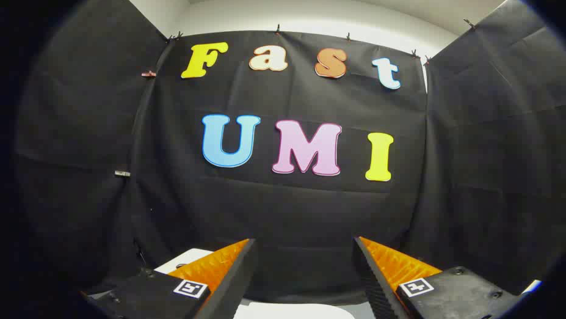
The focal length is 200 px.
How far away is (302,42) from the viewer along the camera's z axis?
1.14 m

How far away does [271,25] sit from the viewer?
119.2cm

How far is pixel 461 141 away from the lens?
2.540ft

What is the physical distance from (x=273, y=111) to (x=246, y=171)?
0.40m

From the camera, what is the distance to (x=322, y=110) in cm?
107.2

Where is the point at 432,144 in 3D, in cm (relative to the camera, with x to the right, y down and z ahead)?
(94.0, -10.8, 100.9)

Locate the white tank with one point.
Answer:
(184, 259)

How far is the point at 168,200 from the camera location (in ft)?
3.31

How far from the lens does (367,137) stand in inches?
41.58

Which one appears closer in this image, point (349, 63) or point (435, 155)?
point (435, 155)

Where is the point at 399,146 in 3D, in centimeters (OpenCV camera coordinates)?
(69.6, -8.6, 105.4)

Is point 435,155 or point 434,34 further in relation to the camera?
point 434,34

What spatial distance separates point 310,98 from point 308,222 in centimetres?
77.9

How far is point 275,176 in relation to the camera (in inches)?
39.68

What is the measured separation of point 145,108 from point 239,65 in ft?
2.38

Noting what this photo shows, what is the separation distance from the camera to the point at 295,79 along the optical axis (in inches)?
43.28

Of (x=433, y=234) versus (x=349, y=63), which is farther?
(x=349, y=63)

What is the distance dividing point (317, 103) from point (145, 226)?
1.38 metres
